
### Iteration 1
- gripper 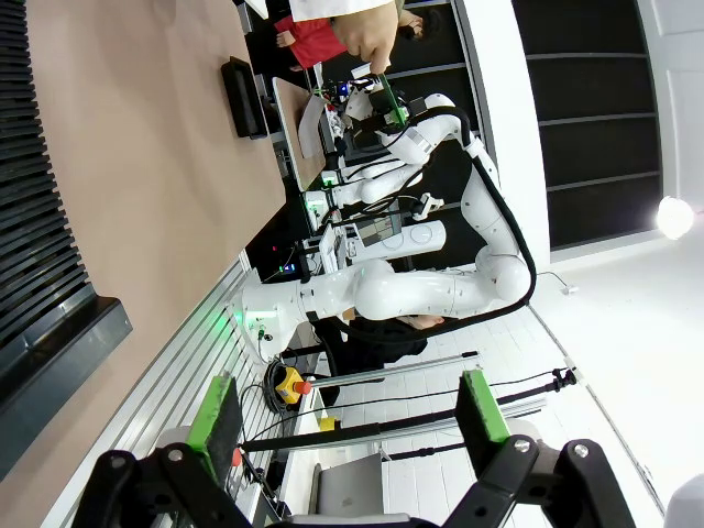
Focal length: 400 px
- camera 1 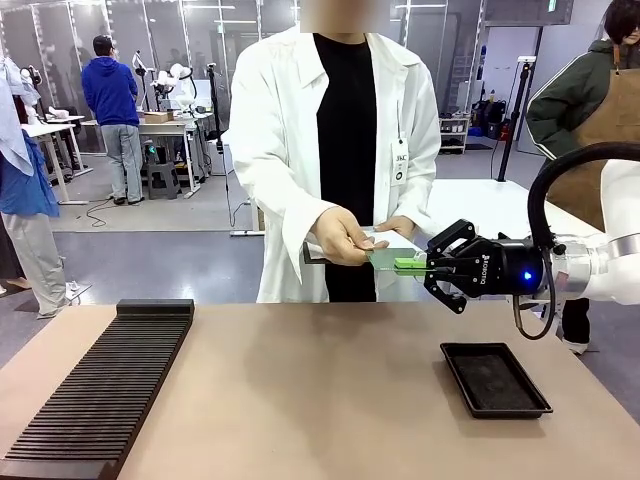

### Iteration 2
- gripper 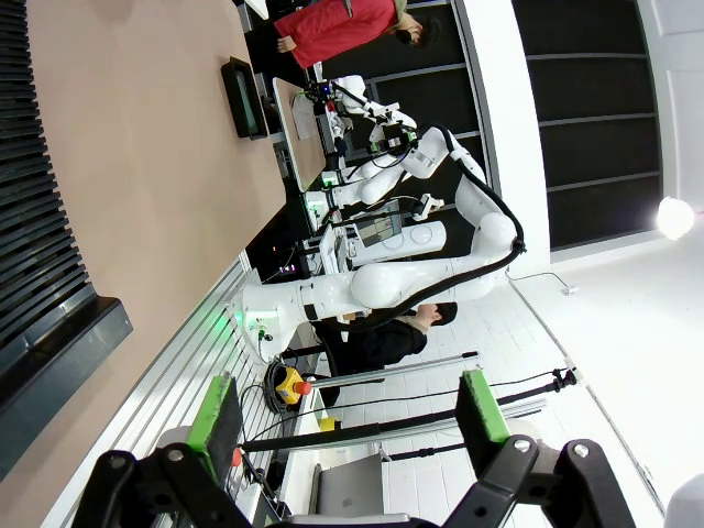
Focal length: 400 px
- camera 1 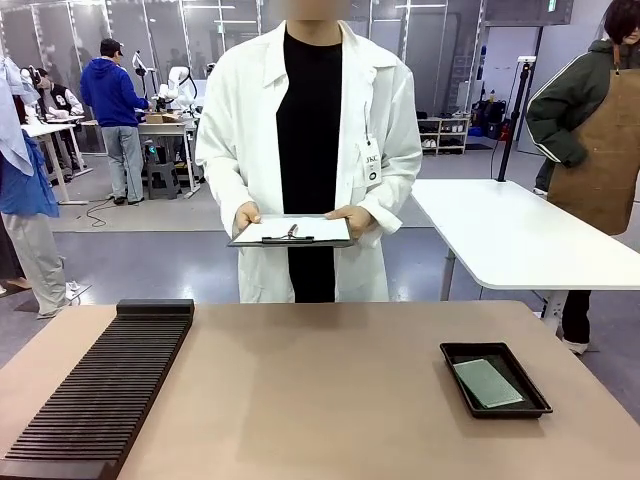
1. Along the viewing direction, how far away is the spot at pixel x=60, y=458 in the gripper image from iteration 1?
About 0.22 m from the camera.
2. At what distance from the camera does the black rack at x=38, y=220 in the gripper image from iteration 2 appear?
Around 0.23 m.
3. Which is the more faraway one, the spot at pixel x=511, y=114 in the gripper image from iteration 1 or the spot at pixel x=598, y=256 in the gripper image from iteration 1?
My answer is the spot at pixel x=598, y=256 in the gripper image from iteration 1.
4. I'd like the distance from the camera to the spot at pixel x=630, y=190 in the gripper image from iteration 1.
Somewhere near 4.60 m.
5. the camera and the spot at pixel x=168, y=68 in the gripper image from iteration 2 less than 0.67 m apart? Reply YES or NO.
YES
